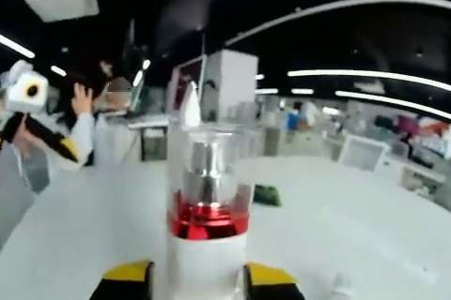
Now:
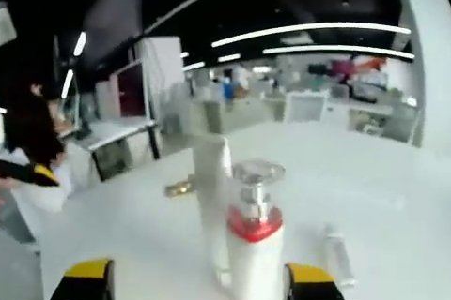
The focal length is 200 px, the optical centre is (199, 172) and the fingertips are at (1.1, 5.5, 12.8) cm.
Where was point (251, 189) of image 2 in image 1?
[204, 149]
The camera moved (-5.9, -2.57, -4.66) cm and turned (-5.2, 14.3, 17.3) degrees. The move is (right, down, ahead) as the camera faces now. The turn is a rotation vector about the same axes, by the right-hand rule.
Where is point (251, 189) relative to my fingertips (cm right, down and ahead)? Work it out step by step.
Match in image 1: (204, 149)
Lens distortion: small
Without the rotation = (204, 149) rotated by (5.2, -14.3, -17.3) degrees = (143, 137)
Parallax in x = 143 - 251 = -108 px
Pixels from centre = 143 - 199 = -56 px
Depth = (focal length * move right - pixels from centre * move ahead) / parallax = (200 * (-5.9) - (-56) * (-4.66)) / (-108) = (-1180 - 260.96) / (-108) = -1440.96 / (-108) = 13.3 cm
Right of the camera ~ 3.6 cm
Down from the camera ~ 1.2 cm
From the fingertips = (right, down, depth) - fingertips = (3.6, 1.2, 13.3) - (1.1, 5.5, 12.8) = (2.5, -4.3, 0.5) cm
Is that point where the fingertips would close? no
